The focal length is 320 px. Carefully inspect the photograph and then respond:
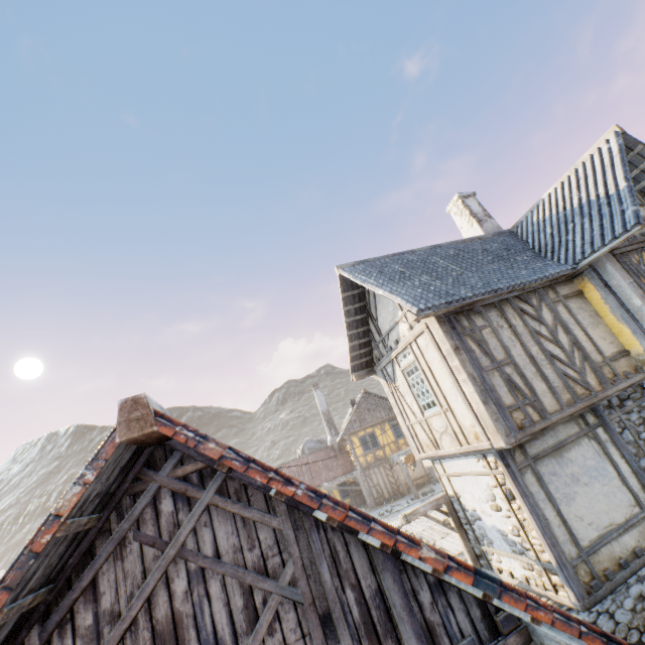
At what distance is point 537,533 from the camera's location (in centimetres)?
638

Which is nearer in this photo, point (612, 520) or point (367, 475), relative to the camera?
point (612, 520)

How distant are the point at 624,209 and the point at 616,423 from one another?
5048 millimetres

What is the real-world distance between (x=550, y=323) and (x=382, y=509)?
71.2 ft

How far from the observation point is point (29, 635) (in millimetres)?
2369

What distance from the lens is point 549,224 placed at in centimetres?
999

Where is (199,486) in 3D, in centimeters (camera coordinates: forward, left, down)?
(300, 115, 152)

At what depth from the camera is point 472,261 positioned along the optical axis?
32.2ft

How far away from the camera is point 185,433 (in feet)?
8.42

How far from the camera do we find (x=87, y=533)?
8.74 ft

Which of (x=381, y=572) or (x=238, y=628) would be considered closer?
(x=238, y=628)

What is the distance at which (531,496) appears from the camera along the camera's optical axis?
6.54m

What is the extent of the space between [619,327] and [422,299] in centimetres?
529

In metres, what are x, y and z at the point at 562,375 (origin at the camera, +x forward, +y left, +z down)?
(7.27, -5.42, 1.19)

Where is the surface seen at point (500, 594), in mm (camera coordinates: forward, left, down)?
(2482, -1369, 2091)

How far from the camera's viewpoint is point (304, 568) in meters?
2.86

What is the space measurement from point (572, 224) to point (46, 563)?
12018 mm

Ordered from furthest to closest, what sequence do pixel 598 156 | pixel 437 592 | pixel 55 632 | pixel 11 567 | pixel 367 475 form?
pixel 367 475, pixel 598 156, pixel 437 592, pixel 55 632, pixel 11 567

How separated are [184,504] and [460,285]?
7115 mm

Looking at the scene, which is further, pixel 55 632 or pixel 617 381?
pixel 617 381

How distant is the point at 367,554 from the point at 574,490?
635cm

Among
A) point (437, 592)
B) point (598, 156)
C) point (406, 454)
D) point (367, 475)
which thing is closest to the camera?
point (437, 592)

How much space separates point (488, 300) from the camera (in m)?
7.82
